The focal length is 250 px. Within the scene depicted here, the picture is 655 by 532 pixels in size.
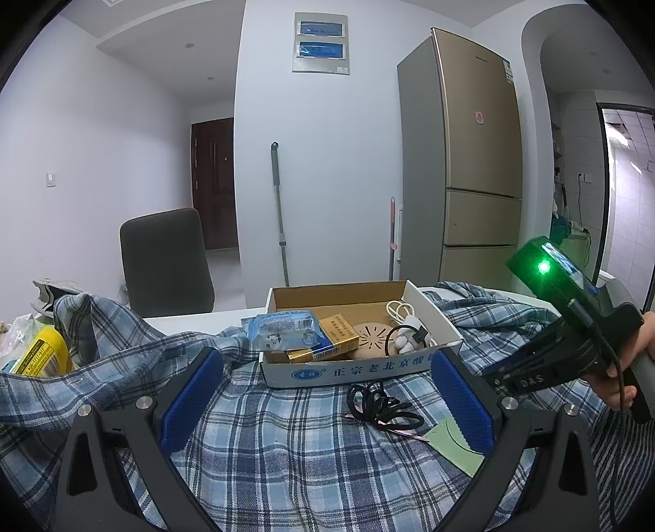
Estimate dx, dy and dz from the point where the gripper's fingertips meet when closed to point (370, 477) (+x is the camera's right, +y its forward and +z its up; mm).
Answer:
(35, 22, -128)

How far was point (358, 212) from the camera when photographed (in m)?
1.39

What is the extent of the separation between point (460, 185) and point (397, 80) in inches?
33.06

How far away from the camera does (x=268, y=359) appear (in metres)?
0.26

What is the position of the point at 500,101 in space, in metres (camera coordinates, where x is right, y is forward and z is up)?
(0.845, 0.774, 0.852)

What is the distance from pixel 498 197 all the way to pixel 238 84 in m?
1.47

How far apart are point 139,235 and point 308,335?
0.85 meters

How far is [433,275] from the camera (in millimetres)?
1133

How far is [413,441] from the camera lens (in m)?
0.18

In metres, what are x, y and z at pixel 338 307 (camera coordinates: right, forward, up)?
(0.019, 0.423, -0.053)

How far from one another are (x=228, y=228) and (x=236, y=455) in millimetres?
3984

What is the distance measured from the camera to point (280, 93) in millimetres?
1091

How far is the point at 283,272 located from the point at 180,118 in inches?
125.63

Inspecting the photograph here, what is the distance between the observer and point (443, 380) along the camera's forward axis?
0.307ft

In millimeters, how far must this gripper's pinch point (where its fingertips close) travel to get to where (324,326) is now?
178

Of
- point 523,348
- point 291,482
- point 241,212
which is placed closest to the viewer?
point 291,482

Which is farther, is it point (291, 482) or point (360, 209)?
point (360, 209)

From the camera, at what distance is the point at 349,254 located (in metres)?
1.47

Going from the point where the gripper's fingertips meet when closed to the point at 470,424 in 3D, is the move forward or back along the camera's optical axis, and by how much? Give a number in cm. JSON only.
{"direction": "back", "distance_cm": 6.5}

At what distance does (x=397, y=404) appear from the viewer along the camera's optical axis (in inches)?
8.85

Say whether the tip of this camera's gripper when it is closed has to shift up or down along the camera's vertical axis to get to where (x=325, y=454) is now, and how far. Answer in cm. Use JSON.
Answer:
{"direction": "down", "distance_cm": 12.0}

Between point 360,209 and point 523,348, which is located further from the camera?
point 360,209

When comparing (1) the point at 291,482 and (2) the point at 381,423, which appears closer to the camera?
(1) the point at 291,482

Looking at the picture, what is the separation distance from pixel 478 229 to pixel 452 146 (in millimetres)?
393

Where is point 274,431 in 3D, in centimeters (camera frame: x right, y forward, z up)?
(-4.8, 19.4, -14.1)

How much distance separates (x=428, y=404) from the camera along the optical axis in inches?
8.92

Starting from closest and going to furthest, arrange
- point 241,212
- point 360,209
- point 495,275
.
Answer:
point 495,275, point 241,212, point 360,209
